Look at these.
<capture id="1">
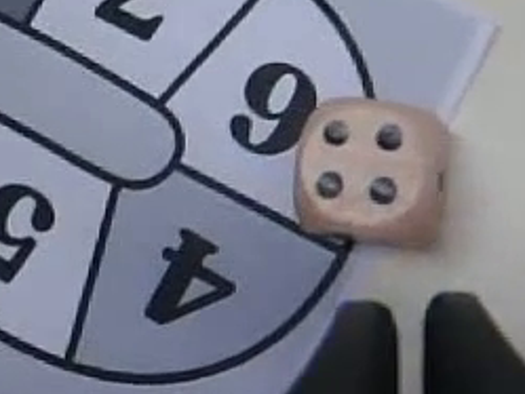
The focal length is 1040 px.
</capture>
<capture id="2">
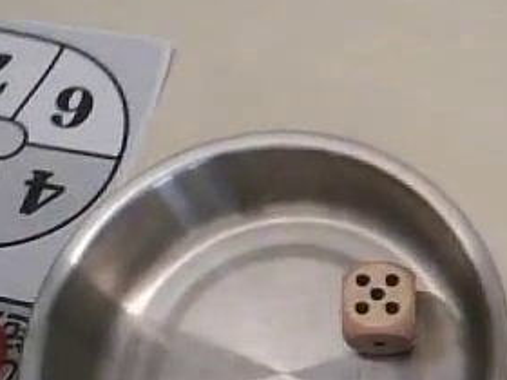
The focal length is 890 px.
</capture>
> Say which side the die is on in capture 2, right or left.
right
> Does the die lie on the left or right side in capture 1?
right
